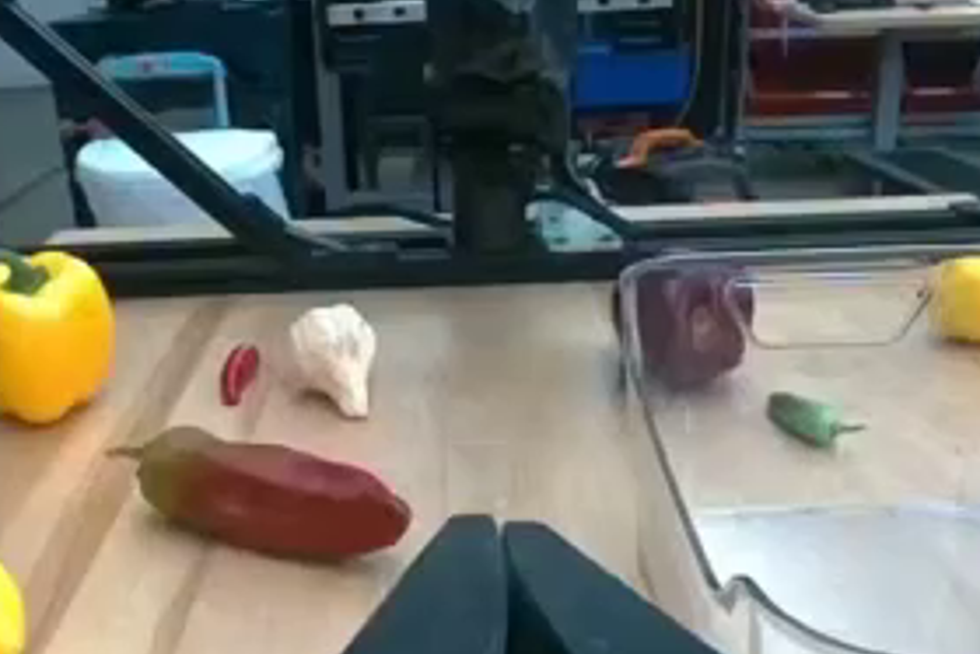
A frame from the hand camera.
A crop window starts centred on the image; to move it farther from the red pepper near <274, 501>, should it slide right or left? right
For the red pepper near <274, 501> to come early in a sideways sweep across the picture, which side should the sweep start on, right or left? left
